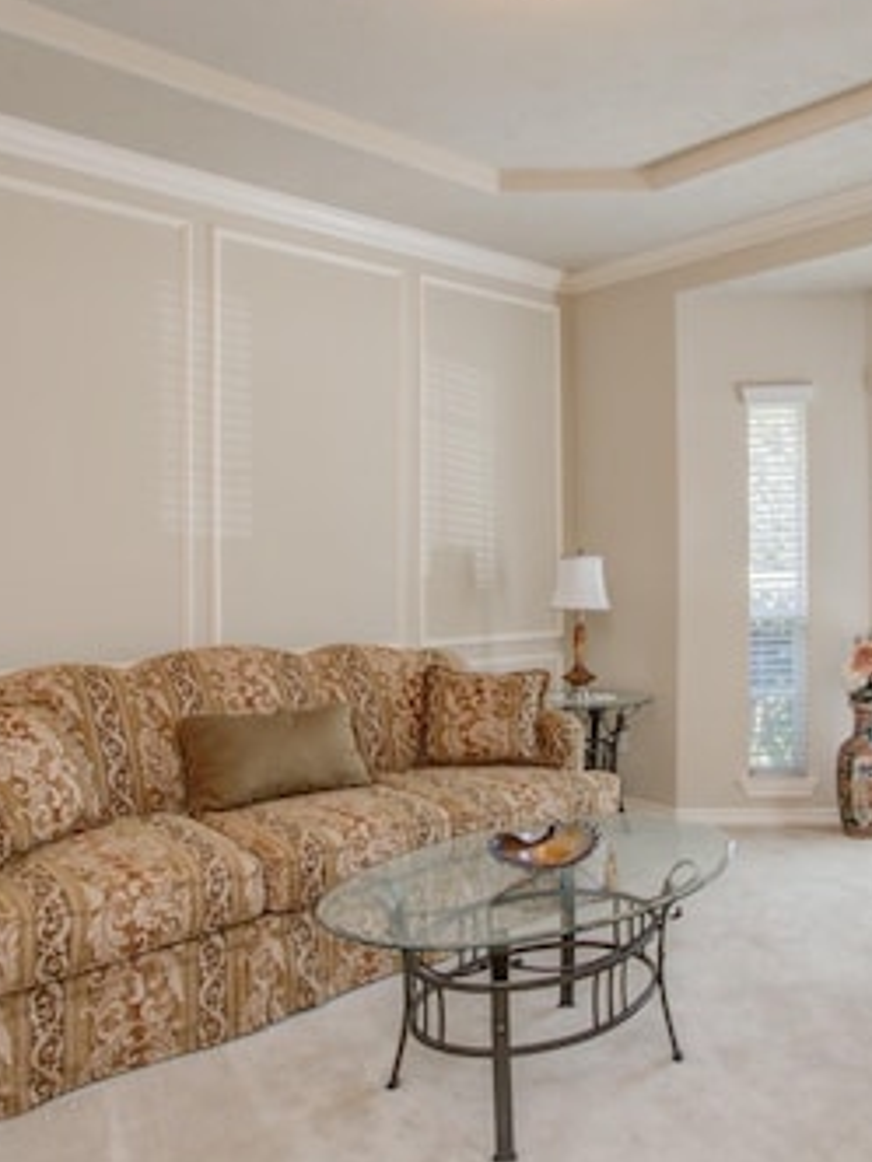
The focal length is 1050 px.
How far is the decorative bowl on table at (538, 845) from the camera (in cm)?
279.5
